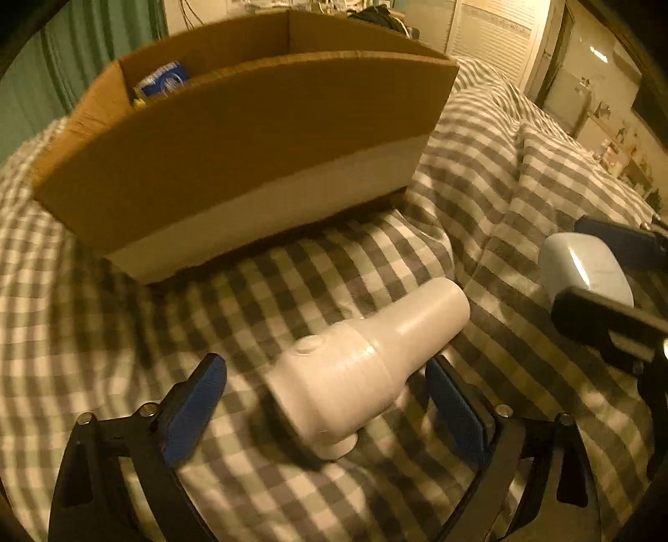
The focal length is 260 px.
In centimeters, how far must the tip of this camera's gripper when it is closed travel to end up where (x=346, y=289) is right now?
3.5

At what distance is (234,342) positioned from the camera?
4.82 inches

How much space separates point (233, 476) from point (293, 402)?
5.3cm

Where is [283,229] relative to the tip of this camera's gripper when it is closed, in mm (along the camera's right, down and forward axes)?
(-22, -64, 3)

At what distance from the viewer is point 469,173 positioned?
0.138 metres

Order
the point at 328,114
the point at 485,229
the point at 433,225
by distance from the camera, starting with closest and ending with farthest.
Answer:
1. the point at 328,114
2. the point at 485,229
3. the point at 433,225

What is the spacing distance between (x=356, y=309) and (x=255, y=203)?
0.072m

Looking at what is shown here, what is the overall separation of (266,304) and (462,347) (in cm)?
10.6

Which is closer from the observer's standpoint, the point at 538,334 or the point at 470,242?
the point at 538,334

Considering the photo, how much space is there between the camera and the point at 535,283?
0.318ft

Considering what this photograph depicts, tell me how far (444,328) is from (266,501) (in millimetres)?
112

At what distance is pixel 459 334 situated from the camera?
0.406 feet

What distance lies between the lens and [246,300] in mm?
131

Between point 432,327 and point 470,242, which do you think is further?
point 470,242

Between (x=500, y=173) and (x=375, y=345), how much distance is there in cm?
14.0

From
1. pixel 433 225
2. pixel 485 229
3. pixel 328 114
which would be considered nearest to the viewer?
pixel 328 114

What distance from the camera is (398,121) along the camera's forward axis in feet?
0.306

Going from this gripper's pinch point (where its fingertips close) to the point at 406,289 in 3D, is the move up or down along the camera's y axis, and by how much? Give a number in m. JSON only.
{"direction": "up", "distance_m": 0.032}

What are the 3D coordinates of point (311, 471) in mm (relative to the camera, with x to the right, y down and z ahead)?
(-6, 84, 94)

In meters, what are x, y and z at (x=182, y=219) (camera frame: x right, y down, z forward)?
(-0.058, -0.027, 0.092)

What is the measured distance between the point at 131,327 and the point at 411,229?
17.7 centimetres

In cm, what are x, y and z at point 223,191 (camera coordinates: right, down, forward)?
(-4.0, -3.7, 9.1)

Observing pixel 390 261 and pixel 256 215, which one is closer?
pixel 256 215

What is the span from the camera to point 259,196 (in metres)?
0.103

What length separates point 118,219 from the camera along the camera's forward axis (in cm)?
7.2

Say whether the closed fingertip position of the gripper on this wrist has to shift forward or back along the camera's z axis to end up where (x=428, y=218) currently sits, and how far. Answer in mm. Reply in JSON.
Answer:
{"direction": "forward", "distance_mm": 24}

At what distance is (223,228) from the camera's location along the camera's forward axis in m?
0.110
